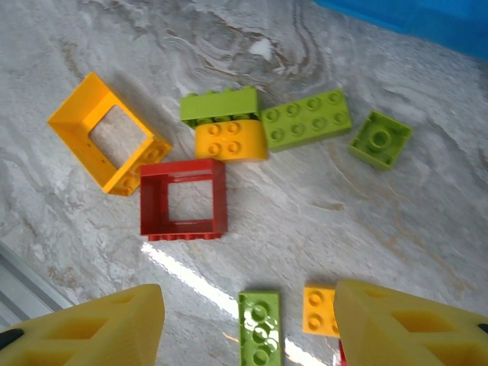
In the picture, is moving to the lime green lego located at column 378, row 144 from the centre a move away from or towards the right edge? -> towards
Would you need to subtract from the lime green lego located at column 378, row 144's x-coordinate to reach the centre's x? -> yes
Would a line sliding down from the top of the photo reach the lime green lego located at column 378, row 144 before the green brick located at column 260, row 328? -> yes
